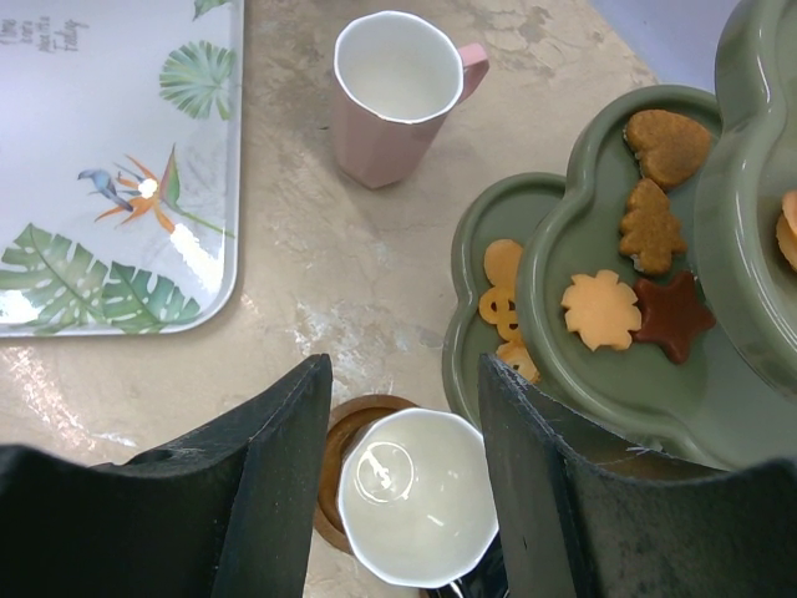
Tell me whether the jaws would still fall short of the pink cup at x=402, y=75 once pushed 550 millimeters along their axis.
No.
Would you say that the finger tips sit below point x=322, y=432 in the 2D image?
No.
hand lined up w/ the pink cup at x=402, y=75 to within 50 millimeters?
Yes.
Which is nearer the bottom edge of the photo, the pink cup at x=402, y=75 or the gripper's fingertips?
The gripper's fingertips.
